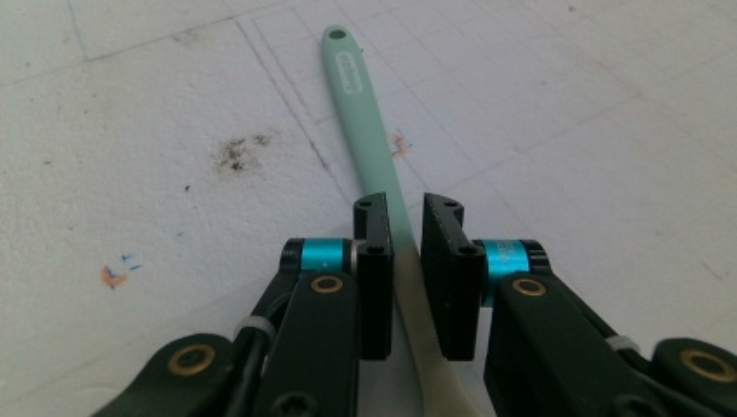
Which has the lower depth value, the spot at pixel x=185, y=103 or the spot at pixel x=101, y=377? spot at pixel x=101, y=377
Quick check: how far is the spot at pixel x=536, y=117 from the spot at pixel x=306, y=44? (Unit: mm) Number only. 100
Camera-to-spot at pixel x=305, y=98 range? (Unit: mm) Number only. 147
